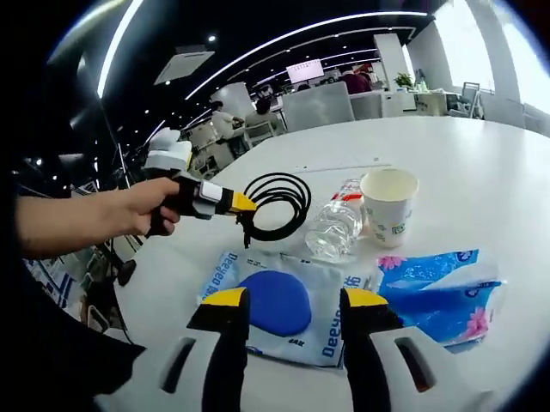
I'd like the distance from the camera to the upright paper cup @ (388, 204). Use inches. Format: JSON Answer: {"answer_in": 6.5}
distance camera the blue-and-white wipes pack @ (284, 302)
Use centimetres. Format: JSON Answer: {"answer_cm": 19.7}
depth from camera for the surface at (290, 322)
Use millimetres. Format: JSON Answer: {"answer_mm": 173}
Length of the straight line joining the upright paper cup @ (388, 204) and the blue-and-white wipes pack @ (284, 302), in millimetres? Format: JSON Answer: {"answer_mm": 162}
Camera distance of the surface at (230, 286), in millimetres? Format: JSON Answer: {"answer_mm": 247}
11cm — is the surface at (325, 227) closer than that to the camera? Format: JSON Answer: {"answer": false}
